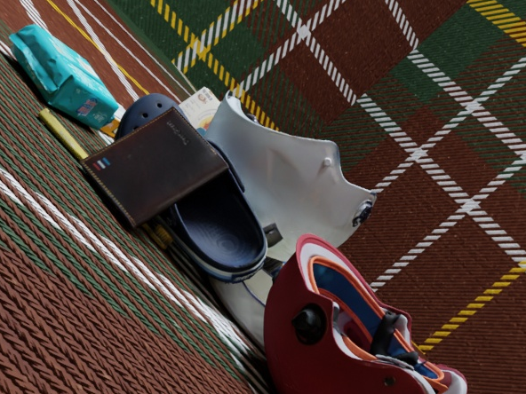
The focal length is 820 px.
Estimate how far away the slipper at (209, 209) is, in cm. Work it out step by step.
Edges: (145, 95), (245, 279)
Actual span across the view: about 23.1 cm
Apparent span = sqrt((245 - 145)^2 + (279 - 95)^2) = 209 px
Distance from the camera = focal length * actual span / apparent span = 820 * 23.1 / 209 = 90.6 cm
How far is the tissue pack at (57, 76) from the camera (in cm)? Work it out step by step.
Edges: (26, 26), (100, 128)
Actual span across the view: about 15.0 cm
Apparent span = sqrt((100 - 26)^2 + (128 - 26)^2) = 126 px
Distance from the camera = focal length * actual span / apparent span = 820 * 15.0 / 126 = 97.6 cm
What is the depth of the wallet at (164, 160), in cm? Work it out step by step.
Edges: (105, 197), (202, 136)
Actual span across the view: about 11.8 cm
Apparent span = sqrt((202 - 105)^2 + (197 - 136)^2) = 115 px
Distance from the camera = focal length * actual span / apparent span = 820 * 11.8 / 115 = 84.1 cm
